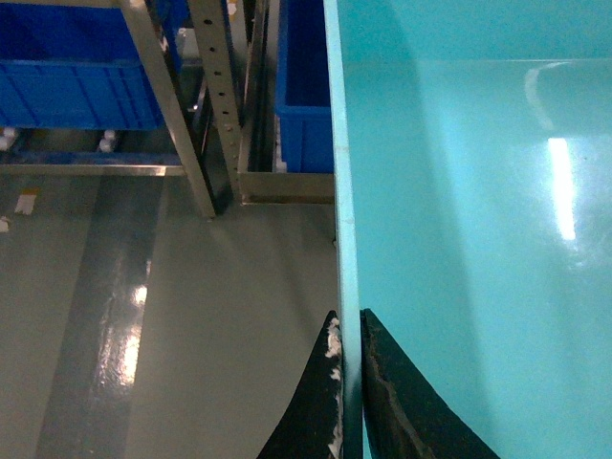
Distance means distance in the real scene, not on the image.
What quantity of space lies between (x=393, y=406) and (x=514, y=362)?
0.14 meters

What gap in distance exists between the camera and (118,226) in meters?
1.03

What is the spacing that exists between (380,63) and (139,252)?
3.059 feet

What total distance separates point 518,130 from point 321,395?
0.675 feet

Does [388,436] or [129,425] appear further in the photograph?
[129,425]

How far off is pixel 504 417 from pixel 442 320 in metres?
0.05

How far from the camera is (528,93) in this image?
0.22 meters

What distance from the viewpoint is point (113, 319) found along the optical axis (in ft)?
3.05

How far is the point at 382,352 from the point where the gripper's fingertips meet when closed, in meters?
0.02

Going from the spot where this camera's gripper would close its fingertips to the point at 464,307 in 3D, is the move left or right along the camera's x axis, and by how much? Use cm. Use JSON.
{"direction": "right", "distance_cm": 6.2}

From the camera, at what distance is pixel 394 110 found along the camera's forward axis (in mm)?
217

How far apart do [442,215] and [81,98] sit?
2.927 ft

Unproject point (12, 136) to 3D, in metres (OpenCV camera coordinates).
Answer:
(-0.807, -0.269, 1.027)

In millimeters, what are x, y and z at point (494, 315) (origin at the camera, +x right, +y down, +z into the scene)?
(85, 37, 182)

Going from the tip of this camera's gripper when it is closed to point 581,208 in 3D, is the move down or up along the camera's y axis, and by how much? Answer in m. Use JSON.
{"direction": "up", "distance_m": 0.037}

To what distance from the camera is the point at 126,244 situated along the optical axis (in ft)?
3.33

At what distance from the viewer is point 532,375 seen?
0.571 ft

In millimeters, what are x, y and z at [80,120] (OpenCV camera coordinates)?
(-537, -269, 882)

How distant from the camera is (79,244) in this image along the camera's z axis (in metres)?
1.01

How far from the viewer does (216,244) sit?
3.366 feet

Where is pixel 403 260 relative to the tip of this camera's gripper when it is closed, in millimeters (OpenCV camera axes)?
(35, -11, 88)

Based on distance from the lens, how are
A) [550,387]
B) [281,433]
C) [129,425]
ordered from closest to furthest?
[281,433] < [550,387] < [129,425]

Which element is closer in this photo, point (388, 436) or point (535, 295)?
point (388, 436)

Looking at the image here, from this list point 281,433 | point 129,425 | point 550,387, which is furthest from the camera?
point 129,425

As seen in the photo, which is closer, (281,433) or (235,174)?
(281,433)

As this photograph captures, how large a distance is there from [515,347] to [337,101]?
0.14 meters

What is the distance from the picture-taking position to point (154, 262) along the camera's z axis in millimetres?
994
